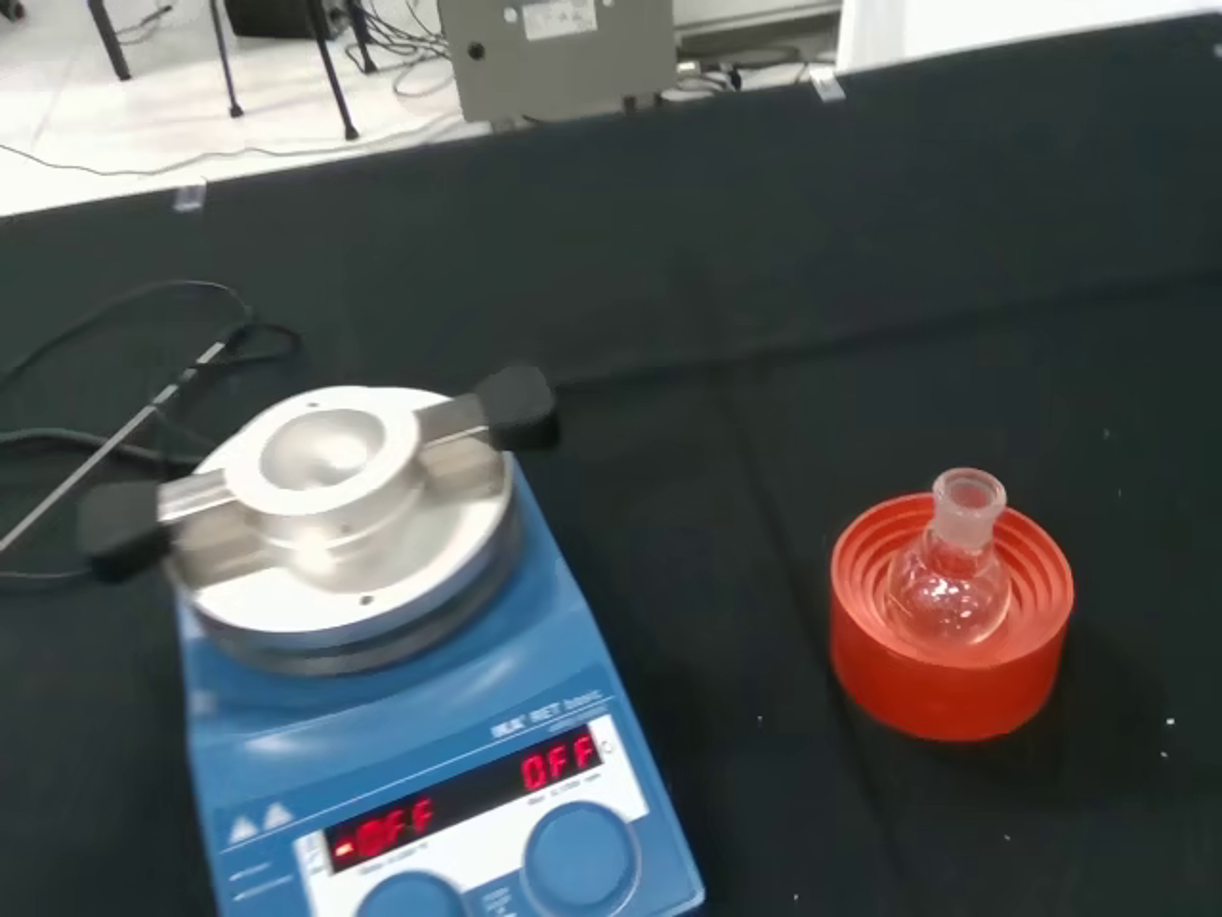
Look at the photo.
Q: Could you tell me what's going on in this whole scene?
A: A blue hotplate stirrer with a metal heating block on top sits on a dark-covered table, and its display reads OFF. To its right, a small clear round-bottom flask rests in a red ring-shaped holder. Cables, a metal probe and some equipment on the floor can be seen further back.
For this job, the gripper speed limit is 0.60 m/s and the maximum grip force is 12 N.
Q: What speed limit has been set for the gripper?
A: 0.60 m/s
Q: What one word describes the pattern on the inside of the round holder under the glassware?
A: Ringed
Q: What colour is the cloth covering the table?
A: The cloth on the table is black.
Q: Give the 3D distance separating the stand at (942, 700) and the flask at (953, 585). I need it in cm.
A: Approx. 4.5cm.
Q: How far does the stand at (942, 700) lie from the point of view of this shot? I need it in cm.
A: Approx. 45.9cm.
